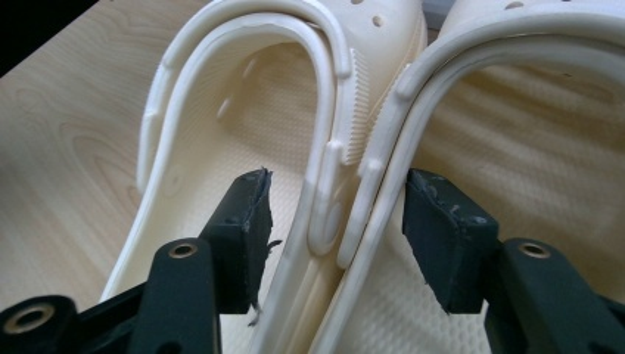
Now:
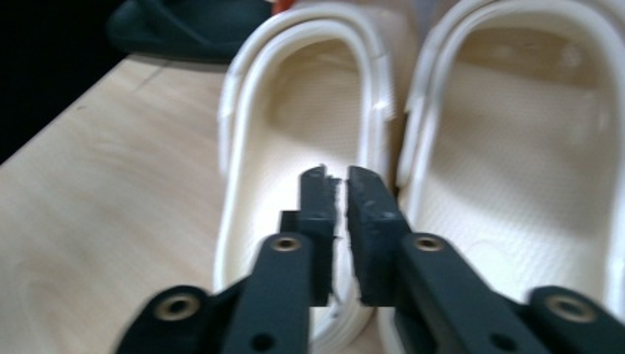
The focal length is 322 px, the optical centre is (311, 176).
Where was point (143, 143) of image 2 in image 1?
[178, 24]
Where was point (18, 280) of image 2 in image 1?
[63, 136]
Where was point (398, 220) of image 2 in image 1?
on the gripper
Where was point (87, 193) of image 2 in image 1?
[124, 67]
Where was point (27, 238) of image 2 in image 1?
[68, 104]
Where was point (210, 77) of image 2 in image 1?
out of view
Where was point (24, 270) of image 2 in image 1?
[68, 128]
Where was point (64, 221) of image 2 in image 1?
[103, 89]
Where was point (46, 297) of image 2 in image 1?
[91, 146]
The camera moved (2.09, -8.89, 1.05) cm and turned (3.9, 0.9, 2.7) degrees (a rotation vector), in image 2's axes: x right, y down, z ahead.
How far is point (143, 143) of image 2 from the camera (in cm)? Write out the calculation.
Same point in image 1: (178, 24)
Lens distortion: small
With the camera's turn undone = (178, 24) rotated by (-3.9, -0.9, -2.7) degrees = (170, 55)
Disparity in y = 55 - 143 = -88 px
Pixels from centre = 55 - 176 = -121 px
Depth = (focal length * move down - pixels from centre * move ahead) / disparity = (322 * (-8.89) - (-121) * 1.05) / (-88) = (-2862.58 - (-127.05)) / (-88) = -2735.53 / (-88) = 31.1 cm
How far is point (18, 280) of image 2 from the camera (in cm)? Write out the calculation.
Same point in image 1: (63, 136)
Lens distortion: small
With the camera's turn undone = (63, 136) rotated by (-3.9, -0.9, -2.7) degrees = (55, 170)
Disparity in y = 170 - 280 = -110 px
Pixels from centre = 170 - 176 = -6 px
Depth = (focal length * move down - pixels from centre * move ahead) / disparity = (322 * (-8.89) - (-6) * 1.05) / (-110) = (-2862.58 - (-6.3)) / (-110) = -2856.28 / (-110) = 26.0 cm
